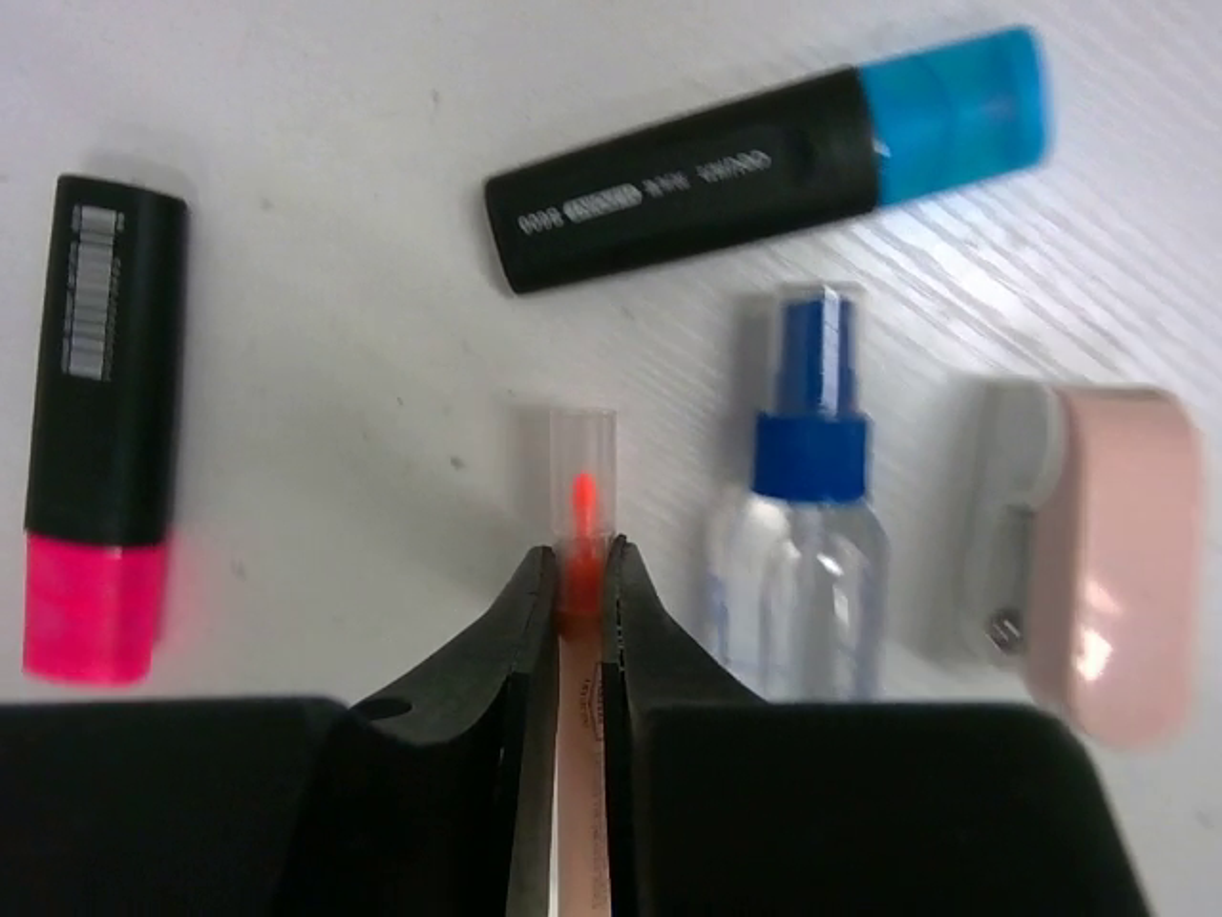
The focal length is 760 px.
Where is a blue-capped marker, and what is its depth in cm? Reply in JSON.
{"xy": [829, 148], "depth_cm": 13.7}
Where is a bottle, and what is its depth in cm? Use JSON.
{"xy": [795, 543], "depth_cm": 14.8}
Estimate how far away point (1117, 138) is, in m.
0.151
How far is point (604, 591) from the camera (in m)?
0.117
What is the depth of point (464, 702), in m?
0.074
